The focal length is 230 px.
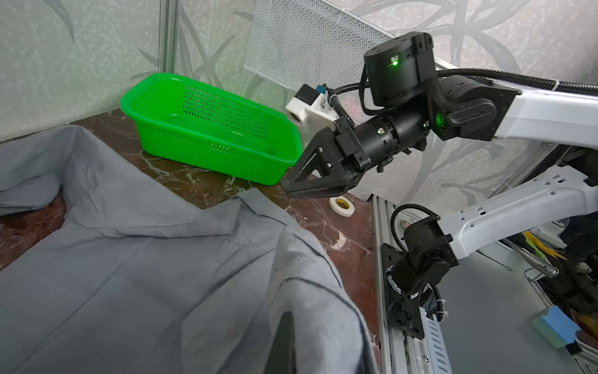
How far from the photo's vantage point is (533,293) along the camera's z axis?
2.273 feet

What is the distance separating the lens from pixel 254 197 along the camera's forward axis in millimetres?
479

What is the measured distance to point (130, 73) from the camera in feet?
2.042

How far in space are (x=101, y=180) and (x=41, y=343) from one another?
0.640 ft

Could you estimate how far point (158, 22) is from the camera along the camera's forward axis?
0.639m

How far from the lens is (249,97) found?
71.7 centimetres

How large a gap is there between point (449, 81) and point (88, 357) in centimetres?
51.4

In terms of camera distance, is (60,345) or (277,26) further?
(277,26)

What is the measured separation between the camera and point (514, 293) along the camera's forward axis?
0.651 m

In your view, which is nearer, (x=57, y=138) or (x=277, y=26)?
(x=57, y=138)

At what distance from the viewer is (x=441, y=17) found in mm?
536

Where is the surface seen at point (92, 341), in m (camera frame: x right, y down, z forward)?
(-0.225, 0.158, 0.251)

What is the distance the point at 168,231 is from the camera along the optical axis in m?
0.363

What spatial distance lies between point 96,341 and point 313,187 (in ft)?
0.949

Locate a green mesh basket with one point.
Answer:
[210,128]

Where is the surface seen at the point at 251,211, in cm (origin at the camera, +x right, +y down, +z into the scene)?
(-9.6, 4.7, 47.5)

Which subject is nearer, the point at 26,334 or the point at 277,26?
the point at 26,334

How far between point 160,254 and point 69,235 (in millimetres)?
110
